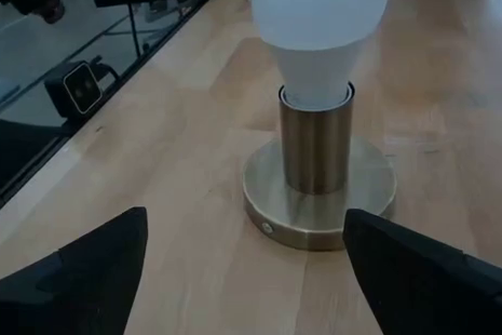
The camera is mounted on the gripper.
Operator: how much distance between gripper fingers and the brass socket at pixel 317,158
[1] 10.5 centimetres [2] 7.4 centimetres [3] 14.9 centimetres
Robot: [1] 10.5 centimetres
